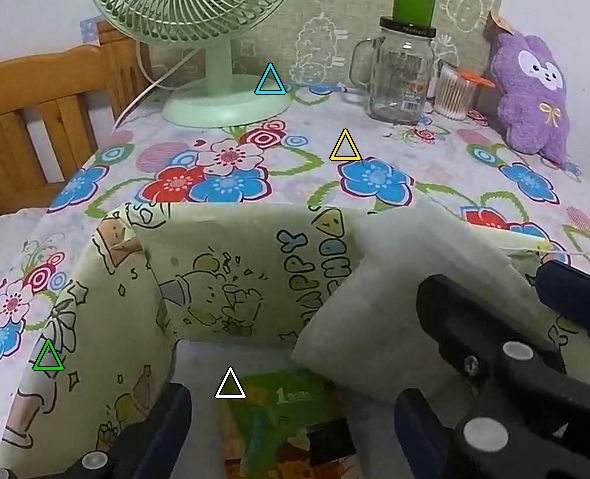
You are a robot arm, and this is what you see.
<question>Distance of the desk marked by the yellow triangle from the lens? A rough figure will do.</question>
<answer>approximately 39 cm</answer>
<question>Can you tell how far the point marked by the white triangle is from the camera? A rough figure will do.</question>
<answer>approximately 15 cm</answer>
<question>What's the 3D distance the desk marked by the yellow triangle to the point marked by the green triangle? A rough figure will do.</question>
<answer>approximately 36 cm</answer>
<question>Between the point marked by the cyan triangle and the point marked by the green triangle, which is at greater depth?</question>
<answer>the point marked by the cyan triangle</answer>
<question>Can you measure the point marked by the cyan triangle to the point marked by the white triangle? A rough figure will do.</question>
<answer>approximately 53 cm</answer>
